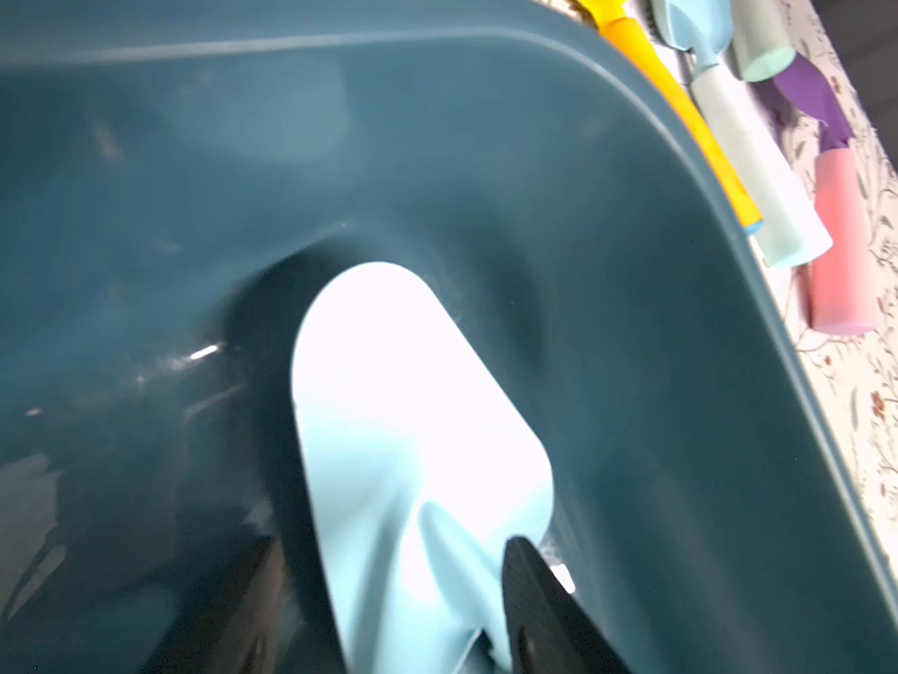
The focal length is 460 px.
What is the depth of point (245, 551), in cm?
9.5
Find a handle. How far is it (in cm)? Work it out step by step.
Location: (792, 238)
Opposite edges: (702, 72), (806, 262)
Size in the image = √((806 − 702)² + (262 − 72)²) = 217 px
True size ≈ 10.4 cm
Depth = focal length × true size ÷ size in the image = 460 × 10.4 ÷ 217 = 22.0 cm
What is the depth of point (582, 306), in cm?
11.0
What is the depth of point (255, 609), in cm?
7.8
